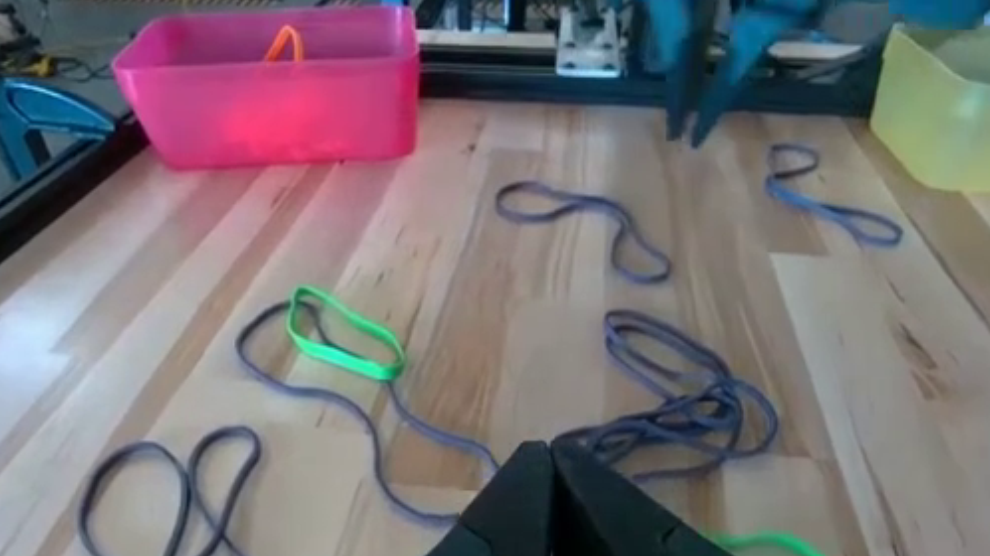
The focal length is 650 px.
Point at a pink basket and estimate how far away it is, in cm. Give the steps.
Location: (237, 110)
Edge pixels: (123, 94), (419, 80)
Apparent size = √((419 - 123)² + (94 - 80)²) = 296 px
True size ≈ 17.6 cm
Distance from the camera = focal length × true size / apparent size = 650 × 17.6 / 296 = 38.6 cm
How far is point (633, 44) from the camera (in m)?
0.505
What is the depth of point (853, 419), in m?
0.256
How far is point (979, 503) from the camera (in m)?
0.225
